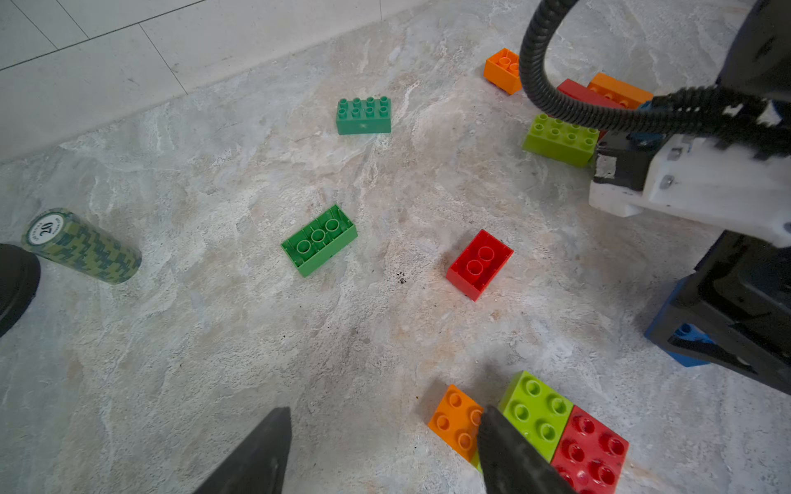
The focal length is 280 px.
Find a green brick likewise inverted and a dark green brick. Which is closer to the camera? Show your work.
Green brick likewise inverted: pixel (318, 240), depth ≈ 25.7 cm
Dark green brick: pixel (364, 115), depth ≈ 31.3 cm
Comparison: 25.7 < 31.3
Closer: green brick likewise inverted
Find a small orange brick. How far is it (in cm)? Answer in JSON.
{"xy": [456, 421], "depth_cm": 18.3}
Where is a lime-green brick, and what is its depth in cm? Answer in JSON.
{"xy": [537, 410], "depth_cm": 16.6}
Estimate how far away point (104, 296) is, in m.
0.27
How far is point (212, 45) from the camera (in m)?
0.39
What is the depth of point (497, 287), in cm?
23.7
